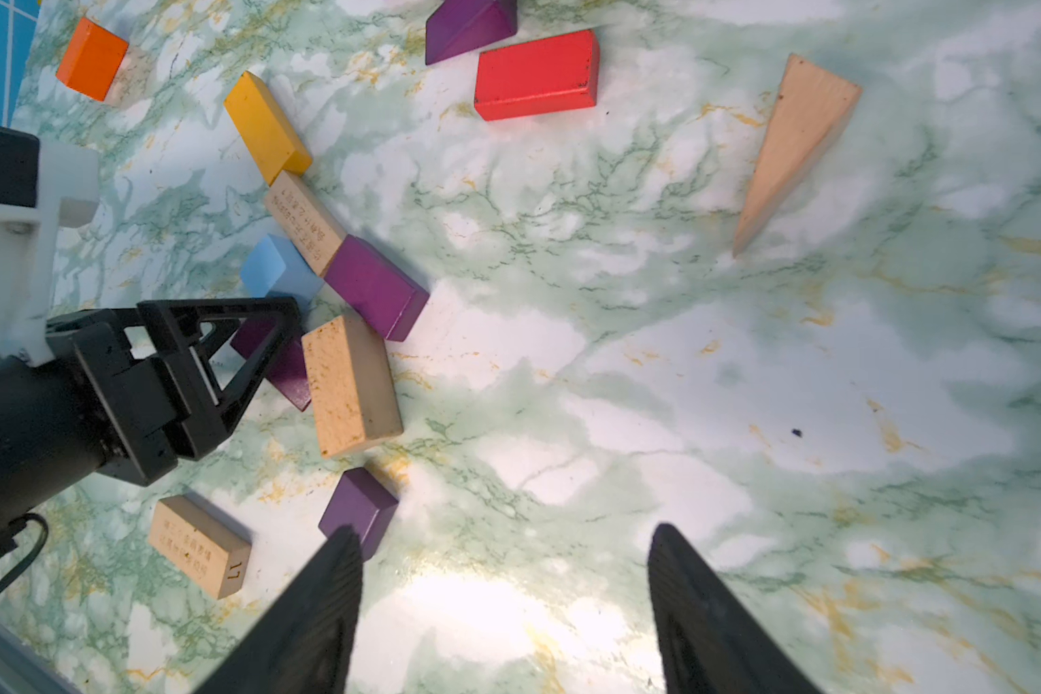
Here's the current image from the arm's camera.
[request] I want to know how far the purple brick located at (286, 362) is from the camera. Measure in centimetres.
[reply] roughly 26.2 centimetres
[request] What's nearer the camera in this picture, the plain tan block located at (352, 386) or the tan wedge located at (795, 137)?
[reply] the tan wedge
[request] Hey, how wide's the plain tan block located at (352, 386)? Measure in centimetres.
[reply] roughly 4.0 centimetres
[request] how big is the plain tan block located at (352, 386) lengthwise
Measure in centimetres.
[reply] roughly 6.1 centimetres
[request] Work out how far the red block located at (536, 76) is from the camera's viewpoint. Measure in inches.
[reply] roughly 8.6 inches
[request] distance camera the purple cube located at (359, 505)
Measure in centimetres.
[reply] roughly 22.0 centimetres
